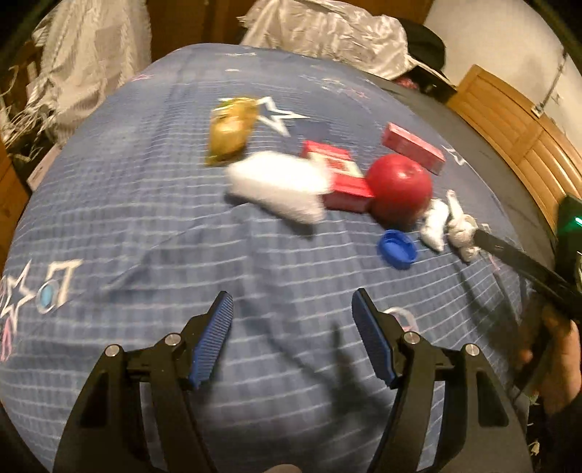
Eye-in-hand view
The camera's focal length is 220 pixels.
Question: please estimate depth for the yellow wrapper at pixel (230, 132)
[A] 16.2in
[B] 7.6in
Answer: B

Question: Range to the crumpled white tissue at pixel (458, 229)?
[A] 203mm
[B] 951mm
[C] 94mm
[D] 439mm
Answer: A

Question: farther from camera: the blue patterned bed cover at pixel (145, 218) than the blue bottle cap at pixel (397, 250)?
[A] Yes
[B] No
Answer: B

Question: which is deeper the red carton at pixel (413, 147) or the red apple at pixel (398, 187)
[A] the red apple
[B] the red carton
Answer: B

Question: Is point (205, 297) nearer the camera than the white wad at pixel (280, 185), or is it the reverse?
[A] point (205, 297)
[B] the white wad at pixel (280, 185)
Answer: A

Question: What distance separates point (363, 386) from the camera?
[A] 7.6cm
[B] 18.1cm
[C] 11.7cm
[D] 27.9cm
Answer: C

